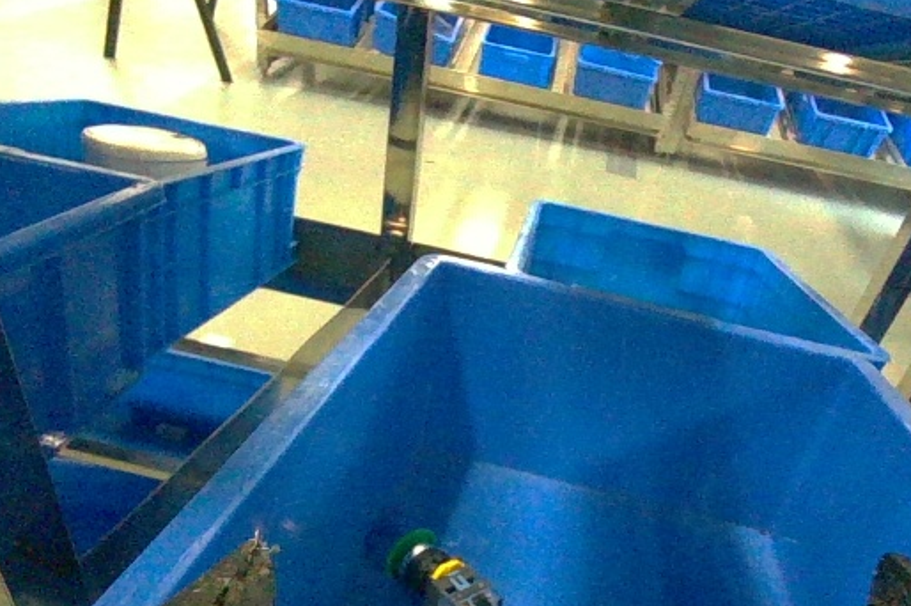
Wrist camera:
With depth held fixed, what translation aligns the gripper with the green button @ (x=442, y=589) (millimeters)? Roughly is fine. Left: 50mm, down: 237mm
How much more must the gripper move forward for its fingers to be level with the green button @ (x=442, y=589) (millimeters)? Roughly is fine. 235mm
